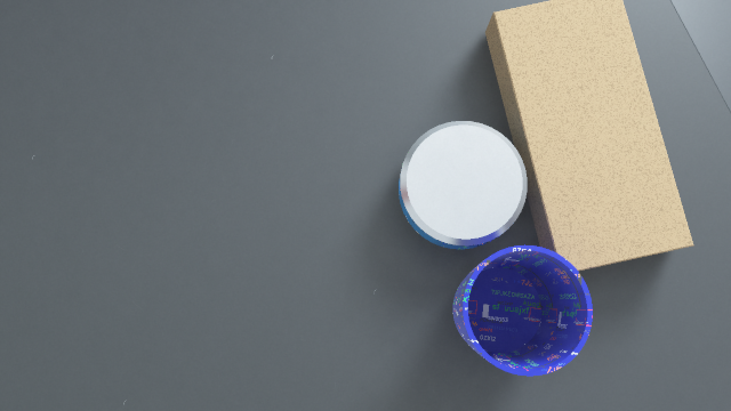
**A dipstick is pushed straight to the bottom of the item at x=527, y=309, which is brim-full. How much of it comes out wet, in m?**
around 0.09 m

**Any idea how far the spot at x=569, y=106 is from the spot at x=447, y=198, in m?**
around 0.10 m

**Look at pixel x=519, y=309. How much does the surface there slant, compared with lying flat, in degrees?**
around 0°

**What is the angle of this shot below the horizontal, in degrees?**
around 81°

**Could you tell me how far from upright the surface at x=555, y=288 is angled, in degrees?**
around 3°

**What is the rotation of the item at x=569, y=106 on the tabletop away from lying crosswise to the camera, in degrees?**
around 78°

